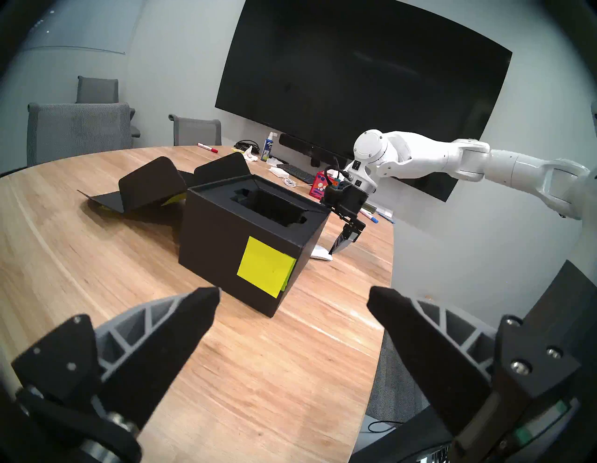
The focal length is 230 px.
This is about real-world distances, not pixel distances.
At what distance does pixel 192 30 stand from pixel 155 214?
1894 mm

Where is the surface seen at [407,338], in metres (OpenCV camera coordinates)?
(0.041, 0.040, 0.079)

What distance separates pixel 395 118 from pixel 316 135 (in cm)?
47.1

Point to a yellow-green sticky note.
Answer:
[267, 271]

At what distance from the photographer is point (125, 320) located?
6.7cm

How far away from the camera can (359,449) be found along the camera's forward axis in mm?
727

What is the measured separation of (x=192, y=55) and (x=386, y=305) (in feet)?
7.297

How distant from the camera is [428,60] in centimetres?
104.6

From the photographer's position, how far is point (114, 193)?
0.529 m

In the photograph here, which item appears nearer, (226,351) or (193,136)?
(226,351)

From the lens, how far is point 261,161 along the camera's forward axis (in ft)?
4.602

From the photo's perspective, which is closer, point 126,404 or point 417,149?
point 126,404

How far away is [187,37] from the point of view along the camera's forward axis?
1539mm

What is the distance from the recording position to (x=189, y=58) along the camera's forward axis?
1.595 m

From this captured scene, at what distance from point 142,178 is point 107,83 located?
246.9cm

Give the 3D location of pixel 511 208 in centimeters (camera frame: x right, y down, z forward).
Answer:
(134.0, -13.6, 120.3)

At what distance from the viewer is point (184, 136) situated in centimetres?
118.6

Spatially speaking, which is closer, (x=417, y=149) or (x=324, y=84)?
(x=417, y=149)
